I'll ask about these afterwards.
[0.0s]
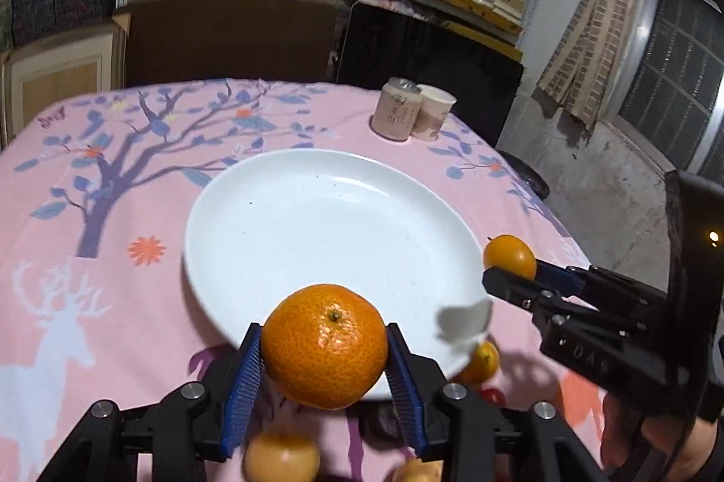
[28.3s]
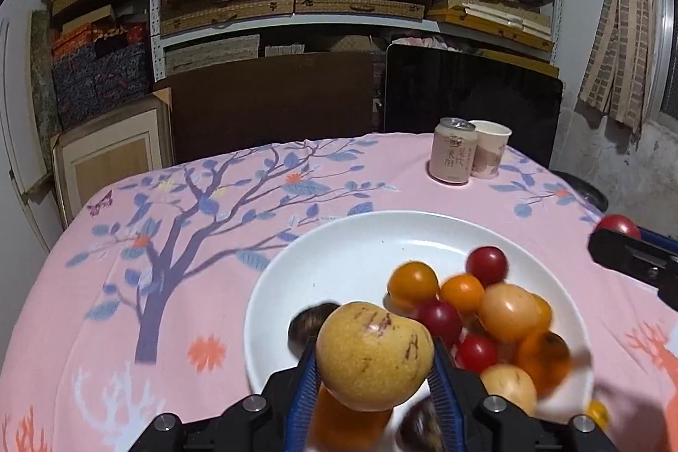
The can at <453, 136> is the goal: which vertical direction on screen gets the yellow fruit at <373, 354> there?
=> up
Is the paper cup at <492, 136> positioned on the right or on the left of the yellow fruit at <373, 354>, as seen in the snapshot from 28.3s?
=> right
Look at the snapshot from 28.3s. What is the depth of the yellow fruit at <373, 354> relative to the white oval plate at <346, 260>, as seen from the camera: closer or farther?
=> closer
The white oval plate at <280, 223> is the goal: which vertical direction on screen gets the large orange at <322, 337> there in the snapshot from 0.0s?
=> up
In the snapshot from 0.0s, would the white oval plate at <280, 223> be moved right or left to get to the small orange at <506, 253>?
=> right
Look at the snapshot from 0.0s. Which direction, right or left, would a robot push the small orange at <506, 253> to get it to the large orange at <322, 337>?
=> left
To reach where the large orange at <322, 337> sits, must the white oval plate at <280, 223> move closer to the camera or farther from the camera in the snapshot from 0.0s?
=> closer
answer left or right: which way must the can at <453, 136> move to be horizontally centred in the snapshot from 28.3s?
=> left
